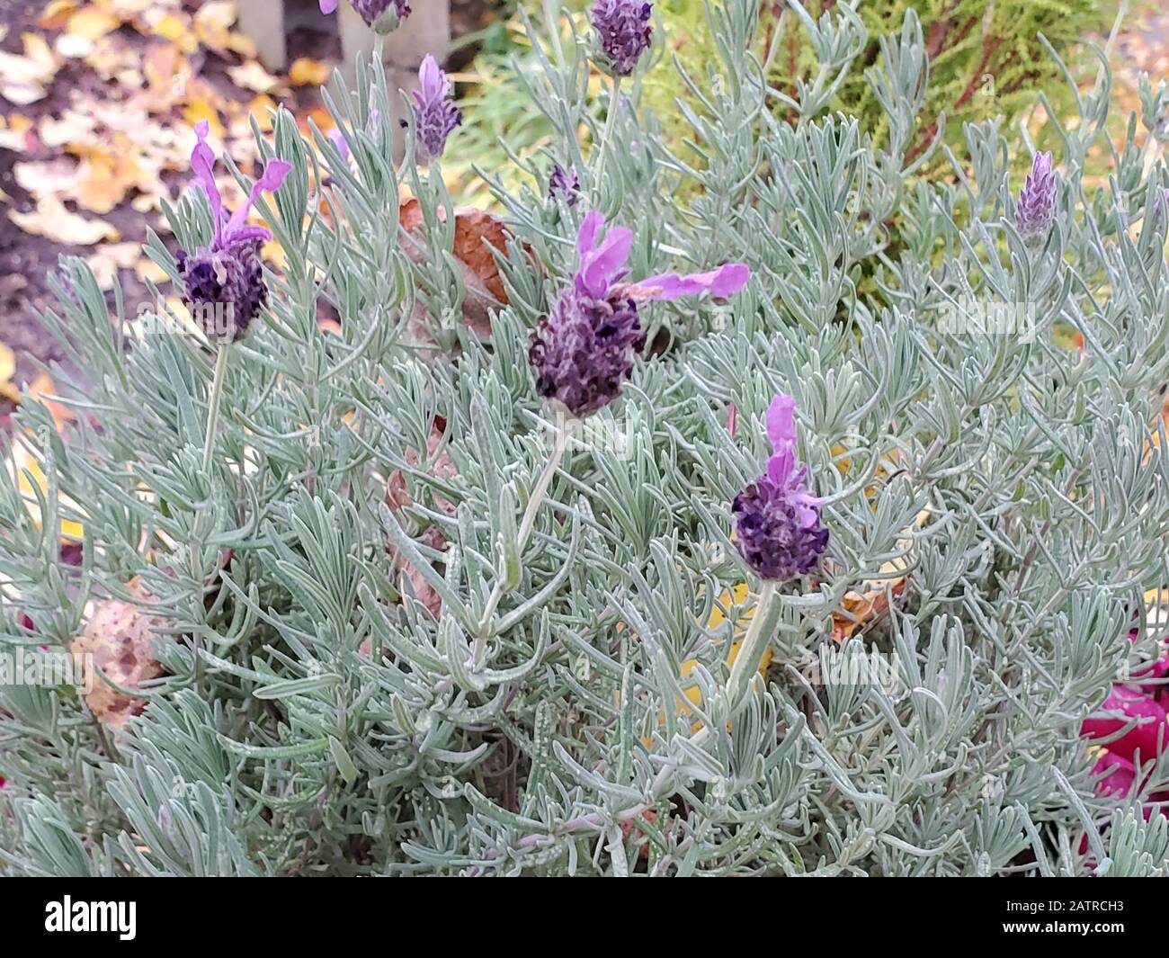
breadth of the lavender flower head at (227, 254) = 17 mm.
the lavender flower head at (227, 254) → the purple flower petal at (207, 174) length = 18 mm.
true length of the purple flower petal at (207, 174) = 24 mm.
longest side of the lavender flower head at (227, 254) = 46 mm.
